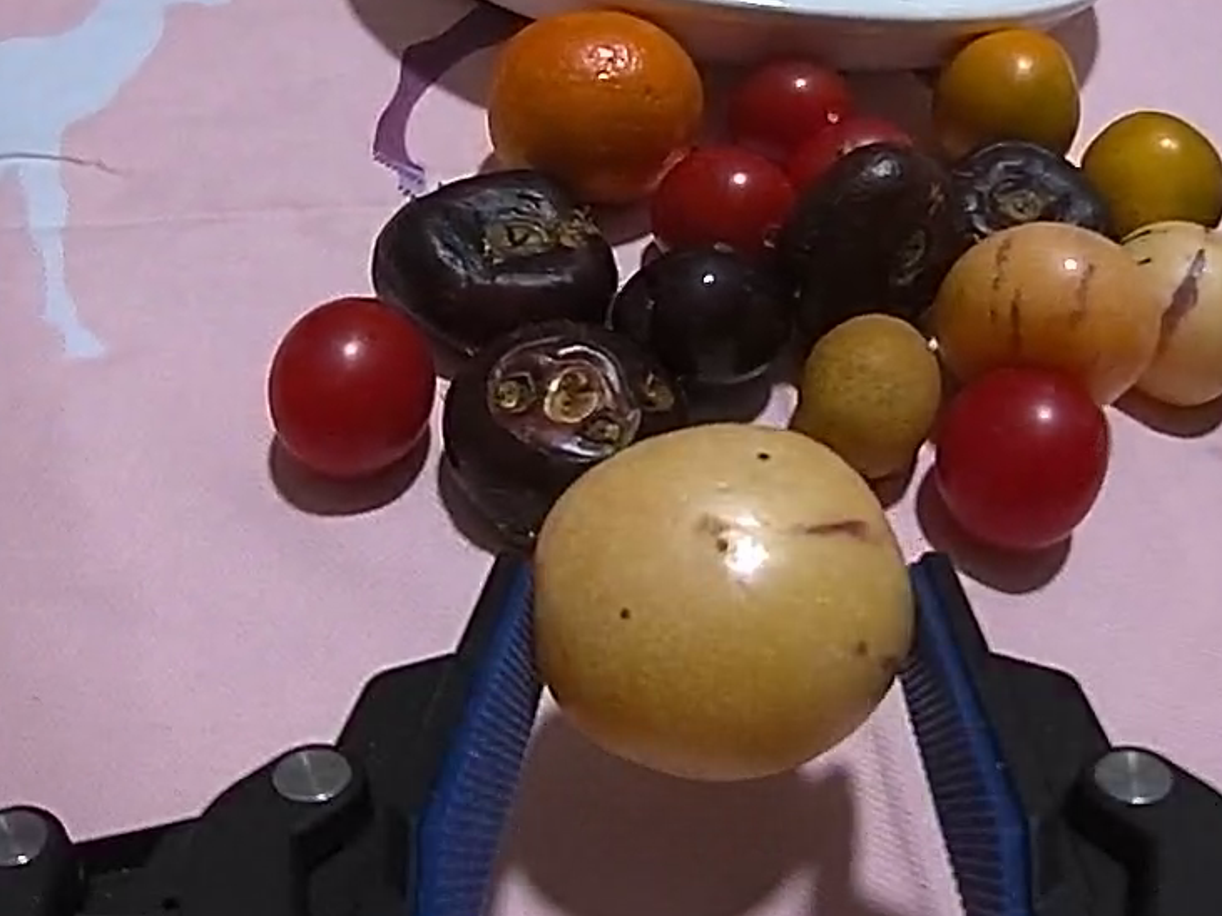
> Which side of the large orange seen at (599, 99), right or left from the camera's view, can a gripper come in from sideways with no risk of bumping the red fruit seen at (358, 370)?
Right.
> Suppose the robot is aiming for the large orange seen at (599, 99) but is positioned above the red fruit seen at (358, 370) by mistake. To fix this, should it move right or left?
Right.
